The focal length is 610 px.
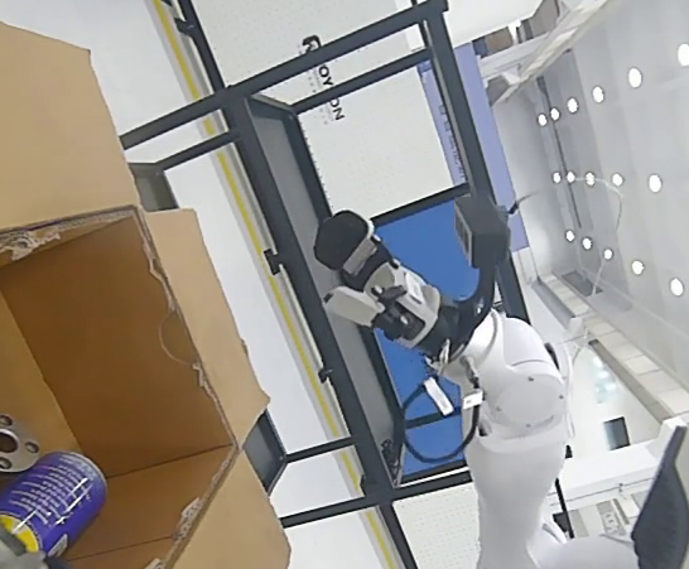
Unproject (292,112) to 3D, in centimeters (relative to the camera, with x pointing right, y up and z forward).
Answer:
(-10.6, 34.5, 133.4)

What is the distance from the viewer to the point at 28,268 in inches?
21.62

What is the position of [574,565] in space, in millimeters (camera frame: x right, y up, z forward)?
(263, -316, 628)

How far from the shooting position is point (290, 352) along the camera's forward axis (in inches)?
135.16

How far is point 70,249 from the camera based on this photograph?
1.781ft

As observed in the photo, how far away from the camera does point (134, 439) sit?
56.6cm

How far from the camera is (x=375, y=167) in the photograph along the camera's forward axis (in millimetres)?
3209

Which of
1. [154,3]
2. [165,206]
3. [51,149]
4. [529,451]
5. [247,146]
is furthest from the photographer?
[154,3]

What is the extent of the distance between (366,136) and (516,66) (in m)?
3.897

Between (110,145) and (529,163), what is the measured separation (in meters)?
6.589

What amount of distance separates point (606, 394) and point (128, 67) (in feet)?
16.936

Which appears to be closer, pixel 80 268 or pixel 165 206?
pixel 80 268

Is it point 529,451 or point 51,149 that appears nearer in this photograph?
point 51,149

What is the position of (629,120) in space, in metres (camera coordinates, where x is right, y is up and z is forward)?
(2.807, 1.614, 6.171)

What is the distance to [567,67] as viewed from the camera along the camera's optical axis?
6563mm

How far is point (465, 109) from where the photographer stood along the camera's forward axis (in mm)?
1008

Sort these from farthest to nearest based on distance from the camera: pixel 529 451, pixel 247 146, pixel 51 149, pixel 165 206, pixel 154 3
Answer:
1. pixel 154 3
2. pixel 165 206
3. pixel 247 146
4. pixel 529 451
5. pixel 51 149

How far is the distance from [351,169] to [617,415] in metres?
4.103

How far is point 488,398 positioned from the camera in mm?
571

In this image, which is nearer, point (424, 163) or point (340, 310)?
point (340, 310)

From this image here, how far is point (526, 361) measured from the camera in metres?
0.567

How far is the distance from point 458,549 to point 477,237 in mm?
3248

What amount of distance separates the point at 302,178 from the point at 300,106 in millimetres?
172
